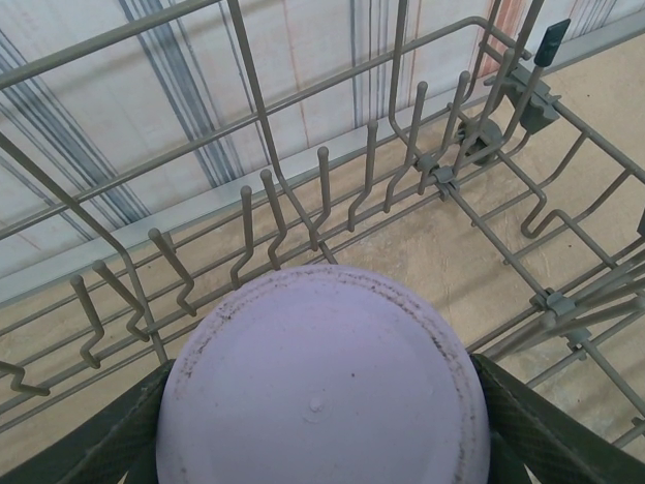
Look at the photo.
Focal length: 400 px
Q1. closer one? point (603, 415) / the lavender cup at (321, 385)
A1. The lavender cup at (321, 385)

Q2. Give the 3D distance separating the lavender cup at (321, 385) and point (213, 316).
A2. 1.0in

Q3. camera to point (213, 316) distance pls
A3. 3.3in

Q4. 5.2in: is point (633, 263) farther than that from the camera? True or false?
A4. True

